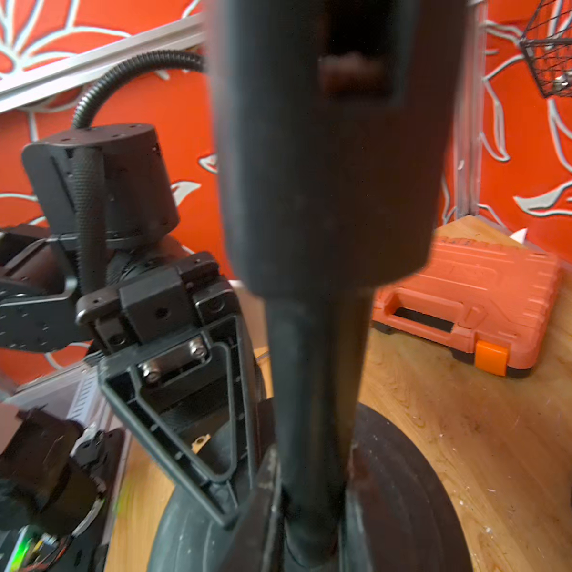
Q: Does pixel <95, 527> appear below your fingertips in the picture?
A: Yes.
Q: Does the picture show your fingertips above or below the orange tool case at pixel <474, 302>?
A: The fingertips appear below the orange tool case at pixel <474, 302> in the picture.
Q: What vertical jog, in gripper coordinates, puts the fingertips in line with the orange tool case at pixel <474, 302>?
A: Move 12.8cm down.
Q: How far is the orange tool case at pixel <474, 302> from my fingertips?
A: It measures 39.2cm.
